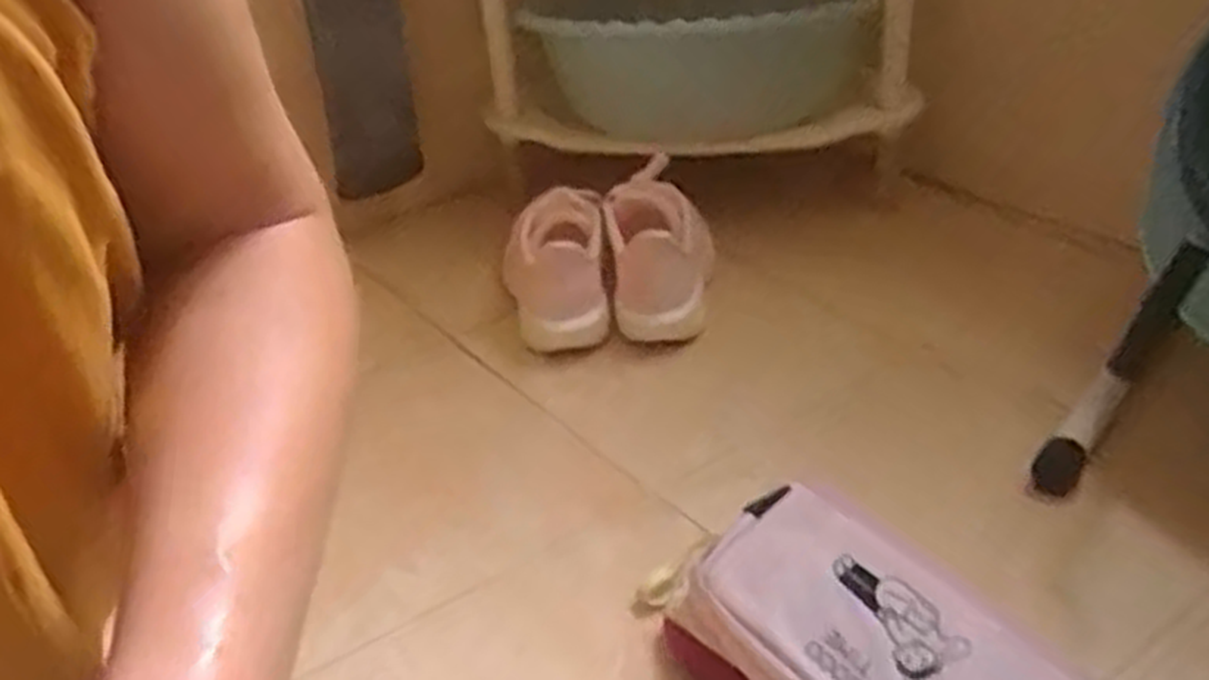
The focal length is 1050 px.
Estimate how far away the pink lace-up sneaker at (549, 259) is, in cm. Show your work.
Opposite edges: (548, 189), (563, 351)
True size across the line of sight ≈ 14.6 cm
Apparent size = √((563 - 548)² + (351 - 189)²) = 163 px
Depth = focal length × true size / apparent size = 1050 × 14.6 / 163 = 94.0 cm
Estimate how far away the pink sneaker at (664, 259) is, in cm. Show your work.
Opposite edges: (656, 153), (679, 342)
True size across the line of sight ≈ 17.2 cm
Apparent size = √((679 - 656)² + (342 - 153)²) = 190 px
Depth = focal length × true size / apparent size = 1050 × 17.2 / 190 = 95.1 cm
